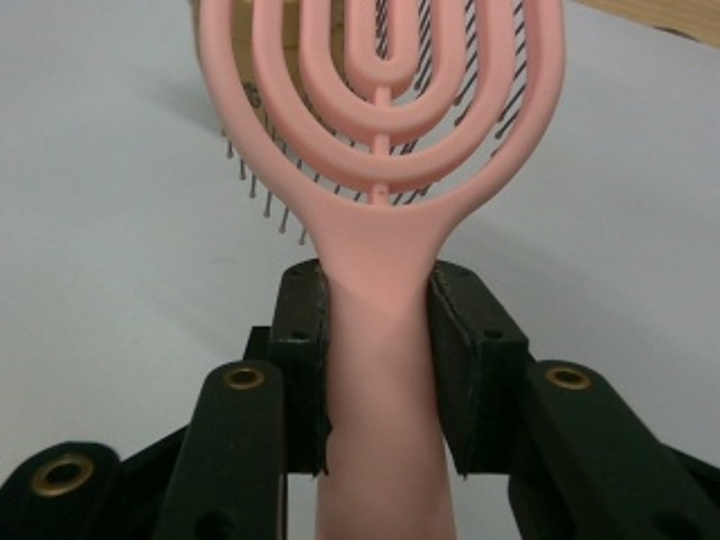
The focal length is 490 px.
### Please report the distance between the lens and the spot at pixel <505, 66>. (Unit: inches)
3.3

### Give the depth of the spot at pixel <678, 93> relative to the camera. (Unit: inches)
10.0

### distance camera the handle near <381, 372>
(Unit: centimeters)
7.6

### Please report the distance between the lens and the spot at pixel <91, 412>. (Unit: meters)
0.181

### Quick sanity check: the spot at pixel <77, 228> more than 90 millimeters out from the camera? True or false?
true

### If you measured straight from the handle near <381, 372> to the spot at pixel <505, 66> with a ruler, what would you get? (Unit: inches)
2.2

